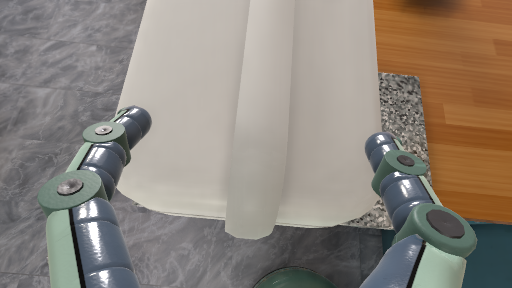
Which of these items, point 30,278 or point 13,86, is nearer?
point 30,278

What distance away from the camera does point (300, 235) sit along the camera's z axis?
130.0cm

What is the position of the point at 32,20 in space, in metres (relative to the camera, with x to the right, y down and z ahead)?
(-1.326, -0.733, 1.591)

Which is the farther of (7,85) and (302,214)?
(7,85)

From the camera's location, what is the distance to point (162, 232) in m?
1.266

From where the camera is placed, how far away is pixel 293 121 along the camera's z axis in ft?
0.604

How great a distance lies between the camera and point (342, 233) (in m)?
1.314

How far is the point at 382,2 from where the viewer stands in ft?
1.904

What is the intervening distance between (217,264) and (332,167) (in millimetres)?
1213

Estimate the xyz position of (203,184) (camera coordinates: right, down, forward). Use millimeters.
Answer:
(-33, 25, 167)

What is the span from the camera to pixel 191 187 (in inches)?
6.54

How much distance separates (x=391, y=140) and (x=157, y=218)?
53.28 inches

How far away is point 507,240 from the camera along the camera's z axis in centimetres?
70.2

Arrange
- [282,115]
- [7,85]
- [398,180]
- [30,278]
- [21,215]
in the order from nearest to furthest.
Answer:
[398,180] < [282,115] < [30,278] < [21,215] < [7,85]

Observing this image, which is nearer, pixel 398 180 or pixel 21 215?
pixel 398 180

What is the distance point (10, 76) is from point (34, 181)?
2.086ft

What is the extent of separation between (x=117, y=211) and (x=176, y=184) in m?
1.309

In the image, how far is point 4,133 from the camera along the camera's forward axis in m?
1.369

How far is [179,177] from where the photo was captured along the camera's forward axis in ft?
0.549

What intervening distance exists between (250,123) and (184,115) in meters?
0.078

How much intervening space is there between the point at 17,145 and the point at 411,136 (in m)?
1.721

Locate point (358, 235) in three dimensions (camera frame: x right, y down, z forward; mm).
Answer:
(503, 449, 1316)

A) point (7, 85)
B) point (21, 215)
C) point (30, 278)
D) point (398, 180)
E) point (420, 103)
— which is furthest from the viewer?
point (7, 85)
